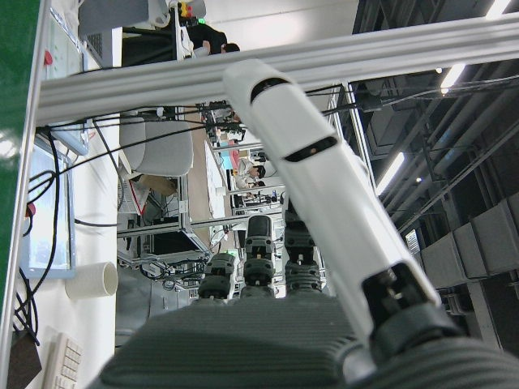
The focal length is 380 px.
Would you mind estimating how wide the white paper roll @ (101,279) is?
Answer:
3.0 inches.
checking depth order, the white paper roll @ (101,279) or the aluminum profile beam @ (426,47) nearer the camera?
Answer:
The aluminum profile beam.
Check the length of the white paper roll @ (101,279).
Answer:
5.0 inches.
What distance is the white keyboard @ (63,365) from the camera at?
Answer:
31.5 inches.
